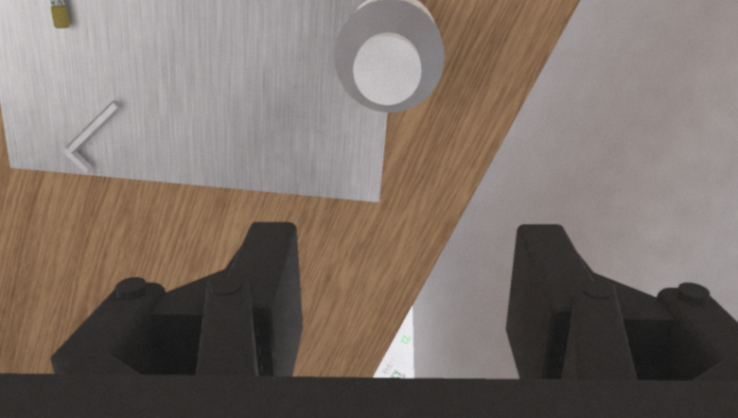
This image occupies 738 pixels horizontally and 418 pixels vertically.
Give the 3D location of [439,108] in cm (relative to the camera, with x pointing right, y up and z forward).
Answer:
(4.6, 6.6, 39.8)

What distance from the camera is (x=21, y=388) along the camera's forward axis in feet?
0.21

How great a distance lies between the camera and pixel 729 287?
43.4 centimetres

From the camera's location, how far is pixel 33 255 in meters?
0.46

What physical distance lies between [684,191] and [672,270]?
0.08 metres

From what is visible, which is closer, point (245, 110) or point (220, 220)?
point (245, 110)

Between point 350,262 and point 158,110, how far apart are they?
0.550 ft

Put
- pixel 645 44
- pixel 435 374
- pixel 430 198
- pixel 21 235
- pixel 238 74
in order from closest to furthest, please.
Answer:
pixel 238 74
pixel 430 198
pixel 21 235
pixel 645 44
pixel 435 374

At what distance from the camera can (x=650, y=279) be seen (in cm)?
52.9

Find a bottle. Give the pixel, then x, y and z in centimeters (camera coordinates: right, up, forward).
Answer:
(390,53), at (0.9, 6.8, 26.6)

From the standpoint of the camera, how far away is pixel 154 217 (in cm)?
44.0

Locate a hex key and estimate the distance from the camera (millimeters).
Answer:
[88, 134], 409 millimeters

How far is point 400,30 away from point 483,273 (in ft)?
2.35

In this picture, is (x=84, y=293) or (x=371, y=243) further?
(x=84, y=293)

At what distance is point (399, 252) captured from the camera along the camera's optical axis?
0.44 metres

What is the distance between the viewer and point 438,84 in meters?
0.39

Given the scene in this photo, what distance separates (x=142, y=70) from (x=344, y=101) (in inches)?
5.20

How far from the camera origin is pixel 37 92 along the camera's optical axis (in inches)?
16.02

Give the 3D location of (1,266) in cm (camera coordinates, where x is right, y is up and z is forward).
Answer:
(-27.5, -4.3, 46.2)
